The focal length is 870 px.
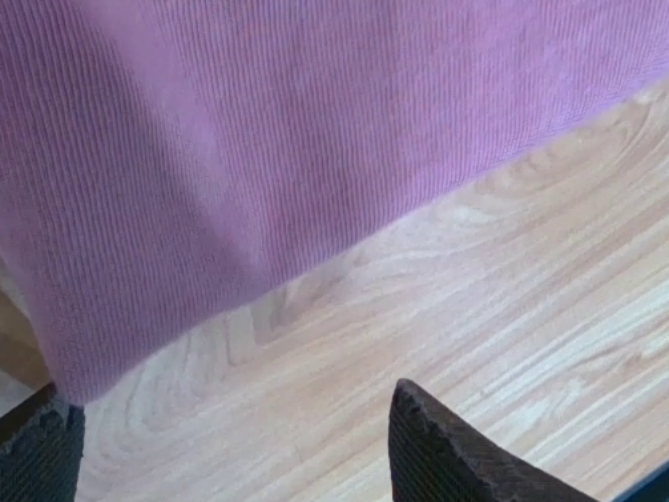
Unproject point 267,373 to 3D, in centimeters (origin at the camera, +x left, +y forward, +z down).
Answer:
(1.4, 17.0, 2.4)

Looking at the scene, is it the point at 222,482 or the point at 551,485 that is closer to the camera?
the point at 551,485

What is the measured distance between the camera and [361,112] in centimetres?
12.4

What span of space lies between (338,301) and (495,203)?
3.7 cm

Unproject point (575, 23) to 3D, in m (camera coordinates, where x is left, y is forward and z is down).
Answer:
(-0.035, 0.134, -0.033)

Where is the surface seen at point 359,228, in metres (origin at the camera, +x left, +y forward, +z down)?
(-0.003, 0.135, -0.003)

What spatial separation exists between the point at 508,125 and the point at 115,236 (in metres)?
0.063

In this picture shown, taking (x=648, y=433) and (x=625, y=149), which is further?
(x=648, y=433)

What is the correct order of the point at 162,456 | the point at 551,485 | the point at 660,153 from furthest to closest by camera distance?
the point at 660,153 > the point at 162,456 > the point at 551,485

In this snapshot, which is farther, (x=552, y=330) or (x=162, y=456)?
(x=552, y=330)

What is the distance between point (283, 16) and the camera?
4.41 inches

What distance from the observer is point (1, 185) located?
0.333 feet

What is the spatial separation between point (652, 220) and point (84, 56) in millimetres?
148

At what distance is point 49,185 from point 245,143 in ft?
0.091

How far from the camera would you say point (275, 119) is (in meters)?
0.119

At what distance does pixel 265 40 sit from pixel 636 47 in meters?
0.066

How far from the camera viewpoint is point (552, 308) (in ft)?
0.680

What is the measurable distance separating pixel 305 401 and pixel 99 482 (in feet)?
0.149

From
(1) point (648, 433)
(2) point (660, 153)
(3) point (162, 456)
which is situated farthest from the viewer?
(1) point (648, 433)

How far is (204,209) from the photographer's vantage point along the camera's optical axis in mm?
118

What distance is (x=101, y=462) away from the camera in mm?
161

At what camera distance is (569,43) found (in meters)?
0.135

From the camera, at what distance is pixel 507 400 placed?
0.222 meters
